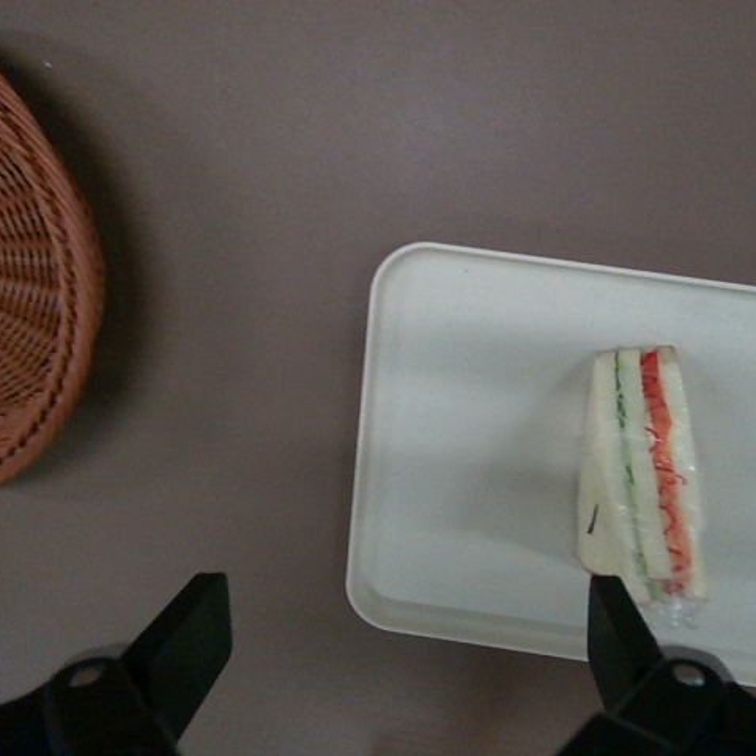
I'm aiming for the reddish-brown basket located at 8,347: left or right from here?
left
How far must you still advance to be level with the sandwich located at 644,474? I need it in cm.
about 15.7 centimetres
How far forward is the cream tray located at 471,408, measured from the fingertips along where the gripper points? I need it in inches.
about 9.1 inches
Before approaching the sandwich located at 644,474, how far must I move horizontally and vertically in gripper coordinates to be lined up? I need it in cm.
11.1 centimetres right, 2.1 centimetres down
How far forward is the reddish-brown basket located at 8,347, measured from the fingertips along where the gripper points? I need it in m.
about 0.236 metres
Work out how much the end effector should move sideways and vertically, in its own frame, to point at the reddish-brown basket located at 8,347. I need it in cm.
27.5 centimetres left, 3.9 centimetres up
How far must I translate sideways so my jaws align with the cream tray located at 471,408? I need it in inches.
0.8 inches right
